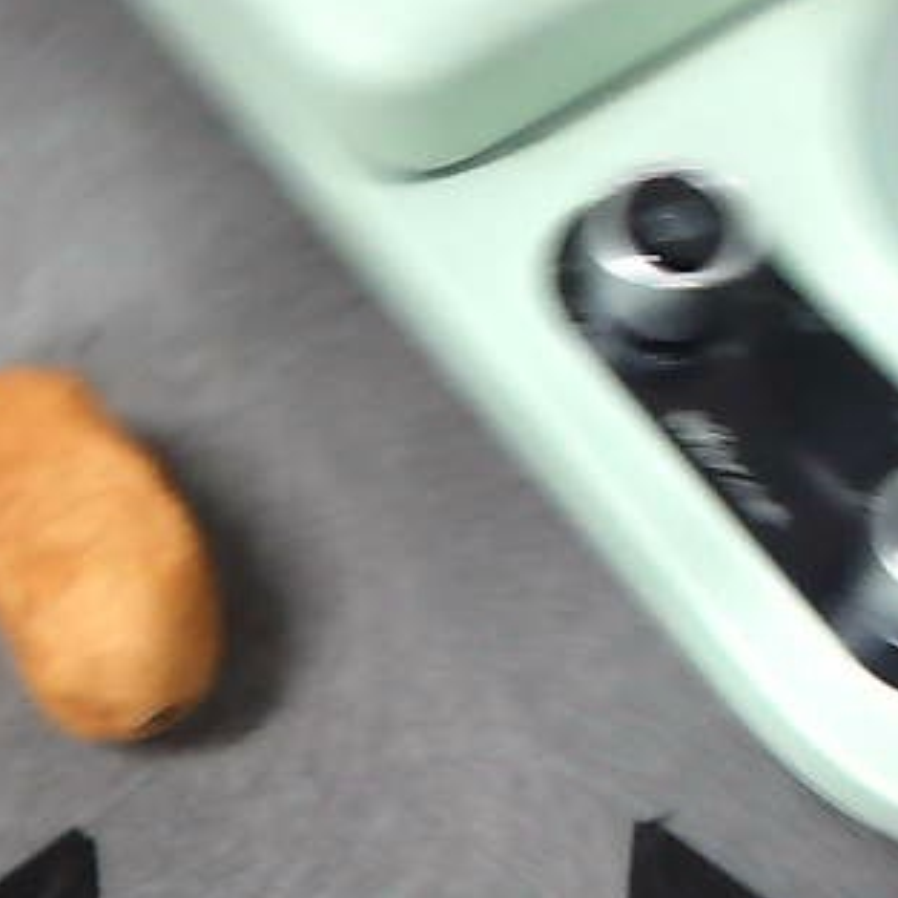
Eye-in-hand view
Of the knob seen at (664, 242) or the potato, which would a right-moving sweep hit last?
[1] the knob
[2] the potato
1
A pointer held at the knob should indicate the potato. Which way in the image does it aim horizontally, left or right?
[1] right
[2] left
2
Viewed upside down, would the knob look higher in the photo than the potato?
[1] no
[2] yes
1
